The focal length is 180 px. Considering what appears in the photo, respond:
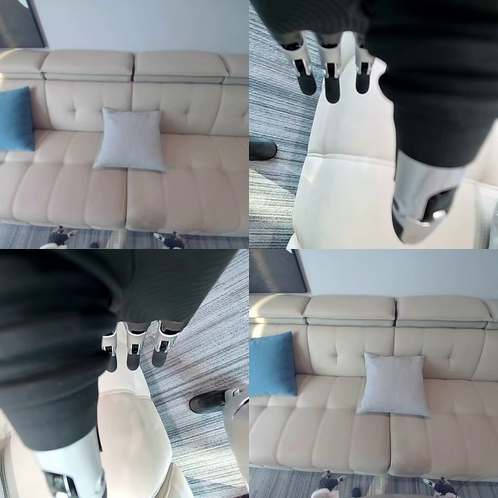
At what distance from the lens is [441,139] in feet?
0.22

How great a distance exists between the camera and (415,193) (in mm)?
85

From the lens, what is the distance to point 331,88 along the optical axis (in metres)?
0.17

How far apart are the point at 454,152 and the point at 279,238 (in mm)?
642

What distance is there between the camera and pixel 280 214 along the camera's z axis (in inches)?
20.83

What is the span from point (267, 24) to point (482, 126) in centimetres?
9.2

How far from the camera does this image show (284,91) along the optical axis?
1.874 ft

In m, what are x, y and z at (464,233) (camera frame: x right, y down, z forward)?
(0.145, 0.177, 0.315)

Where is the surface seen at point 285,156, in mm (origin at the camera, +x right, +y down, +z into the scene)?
(-276, 101, 552)

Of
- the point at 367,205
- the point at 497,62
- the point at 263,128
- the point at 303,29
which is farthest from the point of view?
the point at 263,128

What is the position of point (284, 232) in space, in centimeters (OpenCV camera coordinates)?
(-27.2, 33.0, 52.9)

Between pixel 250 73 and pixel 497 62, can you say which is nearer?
pixel 497 62

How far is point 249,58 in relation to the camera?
53.2cm

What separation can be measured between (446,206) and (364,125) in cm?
21.6

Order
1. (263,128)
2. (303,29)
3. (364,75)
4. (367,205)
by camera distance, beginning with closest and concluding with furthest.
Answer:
(303,29)
(364,75)
(367,205)
(263,128)

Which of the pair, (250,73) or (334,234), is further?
(250,73)

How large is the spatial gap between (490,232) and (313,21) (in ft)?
1.43

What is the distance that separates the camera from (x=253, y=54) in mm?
540

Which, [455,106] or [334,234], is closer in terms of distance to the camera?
[455,106]

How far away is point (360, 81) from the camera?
0.581 ft

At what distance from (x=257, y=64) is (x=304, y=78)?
514 millimetres

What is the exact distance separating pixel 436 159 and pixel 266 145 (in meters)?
0.56

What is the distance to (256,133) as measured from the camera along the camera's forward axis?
51.5cm
